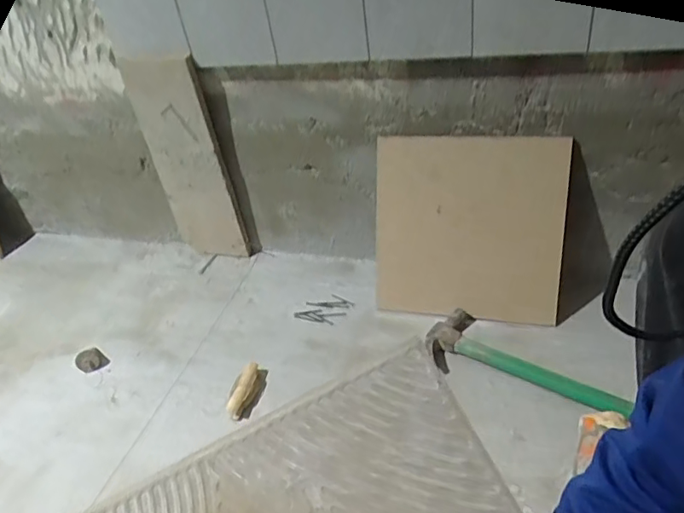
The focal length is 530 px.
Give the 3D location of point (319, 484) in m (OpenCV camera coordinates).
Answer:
(-0.015, 0.148, 0.346)

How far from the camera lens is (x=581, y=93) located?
744 millimetres

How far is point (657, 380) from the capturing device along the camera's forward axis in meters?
0.377

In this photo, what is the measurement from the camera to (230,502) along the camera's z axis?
13.42 inches

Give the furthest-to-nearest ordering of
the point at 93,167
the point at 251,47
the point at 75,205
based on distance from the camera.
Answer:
1. the point at 75,205
2. the point at 93,167
3. the point at 251,47

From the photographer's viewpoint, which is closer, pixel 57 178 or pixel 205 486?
pixel 205 486

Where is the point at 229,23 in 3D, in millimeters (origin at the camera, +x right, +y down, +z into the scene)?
(-177, -367, 838)

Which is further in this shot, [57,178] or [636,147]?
[57,178]

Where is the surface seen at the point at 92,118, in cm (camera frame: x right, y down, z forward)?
(-48.1, -26.6, 102.7)

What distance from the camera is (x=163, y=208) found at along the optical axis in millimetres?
1098

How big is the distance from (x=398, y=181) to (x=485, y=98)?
19.6cm

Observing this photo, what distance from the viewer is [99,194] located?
1.115 m

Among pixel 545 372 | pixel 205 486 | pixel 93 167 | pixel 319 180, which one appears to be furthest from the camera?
pixel 93 167

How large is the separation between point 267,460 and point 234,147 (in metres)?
0.722

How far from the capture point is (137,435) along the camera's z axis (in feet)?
2.581

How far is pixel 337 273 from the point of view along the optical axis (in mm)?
1025

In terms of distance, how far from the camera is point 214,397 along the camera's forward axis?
0.809 metres

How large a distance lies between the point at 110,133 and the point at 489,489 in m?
0.931

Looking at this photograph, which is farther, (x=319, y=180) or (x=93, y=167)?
(x=93, y=167)

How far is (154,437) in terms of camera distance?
0.780 metres

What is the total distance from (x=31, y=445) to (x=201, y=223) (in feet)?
1.571

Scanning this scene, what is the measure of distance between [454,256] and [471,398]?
11.22 inches

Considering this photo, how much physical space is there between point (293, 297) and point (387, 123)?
35.8 cm
